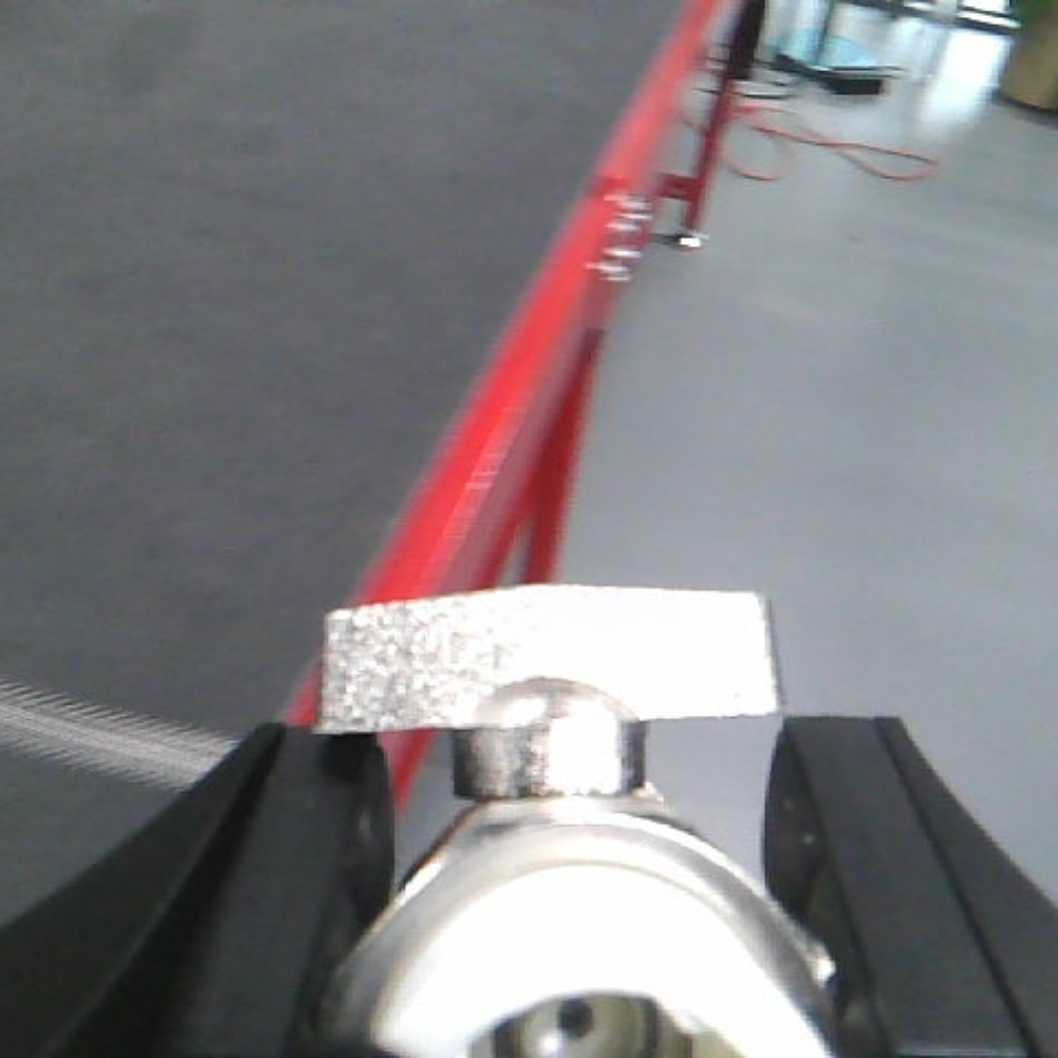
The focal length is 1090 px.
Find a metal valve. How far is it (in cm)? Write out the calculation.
Position in the image: (552, 662)
Edge pixels: (322, 664), (771, 645)
Span in pixels = √((771 - 322)² + (664 - 645)²) = 449 px
Physical span ≈ 4.9 cm
Distance = focal length · physical span / span in pixels = 1090 · 4.9 / 449 = 11.9 cm
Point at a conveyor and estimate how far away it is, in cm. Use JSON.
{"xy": [212, 285], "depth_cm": 73.4}
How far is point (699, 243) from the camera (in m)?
2.277
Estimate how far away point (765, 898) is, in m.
0.092
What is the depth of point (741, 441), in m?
1.838
